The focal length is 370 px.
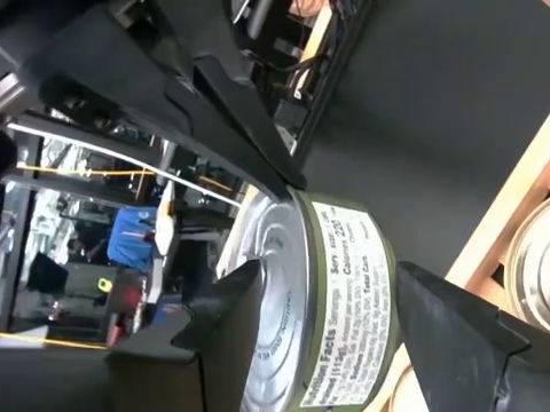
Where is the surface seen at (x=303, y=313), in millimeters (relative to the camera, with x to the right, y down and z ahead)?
(8, 30, 105)

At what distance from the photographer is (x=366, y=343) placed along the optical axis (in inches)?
4.27

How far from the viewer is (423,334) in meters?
0.09

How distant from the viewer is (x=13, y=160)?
15.4cm

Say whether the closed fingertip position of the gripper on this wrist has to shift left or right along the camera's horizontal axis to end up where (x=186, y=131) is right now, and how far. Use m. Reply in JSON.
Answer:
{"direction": "left", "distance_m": 0.045}

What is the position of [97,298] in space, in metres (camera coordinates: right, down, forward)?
(-1.403, 0.735, 3.019)

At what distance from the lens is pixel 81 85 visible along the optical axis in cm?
11.5

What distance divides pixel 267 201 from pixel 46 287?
350.7 cm

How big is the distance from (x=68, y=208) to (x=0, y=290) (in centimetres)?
80.1

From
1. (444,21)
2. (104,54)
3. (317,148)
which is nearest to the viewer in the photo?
(104,54)

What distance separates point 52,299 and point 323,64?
3296mm

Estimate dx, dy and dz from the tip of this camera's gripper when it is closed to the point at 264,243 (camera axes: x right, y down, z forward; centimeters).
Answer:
(-2.1, -0.6, 3.1)

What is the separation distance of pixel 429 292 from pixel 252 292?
0.04 metres

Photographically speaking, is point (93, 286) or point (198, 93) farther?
point (93, 286)

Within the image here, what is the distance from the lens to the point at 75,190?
3.01m

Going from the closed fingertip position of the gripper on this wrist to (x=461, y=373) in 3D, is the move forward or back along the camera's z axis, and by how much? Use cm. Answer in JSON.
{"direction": "back", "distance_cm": 4.1}

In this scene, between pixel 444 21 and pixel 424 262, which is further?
pixel 444 21

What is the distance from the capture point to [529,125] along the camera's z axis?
23.4 centimetres

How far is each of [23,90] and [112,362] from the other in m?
0.12

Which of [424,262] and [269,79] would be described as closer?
[424,262]

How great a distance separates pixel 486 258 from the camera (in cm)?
23.0

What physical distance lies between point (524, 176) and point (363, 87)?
258mm

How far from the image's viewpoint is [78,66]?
0.362 ft

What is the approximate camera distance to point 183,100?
0.12 metres

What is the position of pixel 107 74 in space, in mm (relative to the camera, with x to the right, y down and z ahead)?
(-50, -39, 113)

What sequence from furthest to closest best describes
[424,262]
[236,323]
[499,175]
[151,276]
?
[151,276], [424,262], [499,175], [236,323]

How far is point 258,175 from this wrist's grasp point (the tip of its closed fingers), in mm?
43
